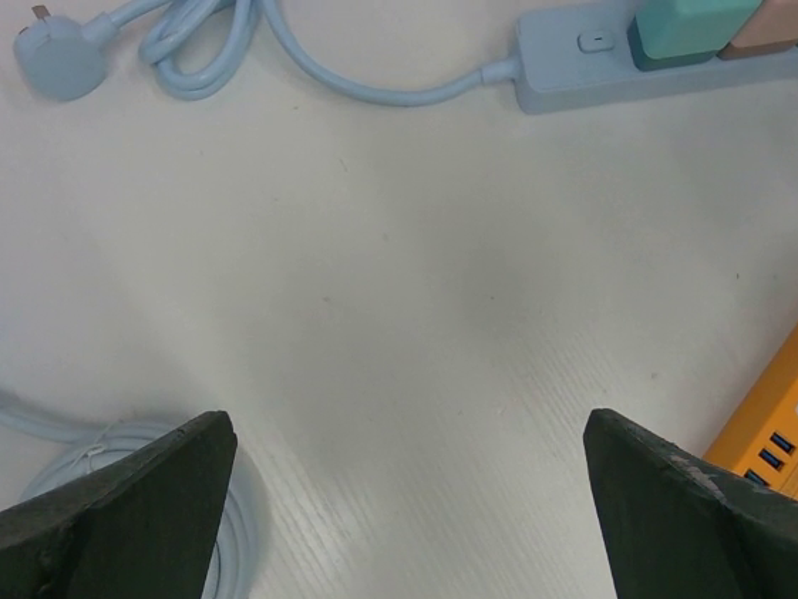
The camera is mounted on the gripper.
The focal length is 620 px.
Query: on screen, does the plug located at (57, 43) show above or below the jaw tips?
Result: above
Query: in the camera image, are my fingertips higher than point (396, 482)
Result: yes
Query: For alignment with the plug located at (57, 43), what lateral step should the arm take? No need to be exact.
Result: 0.16m left
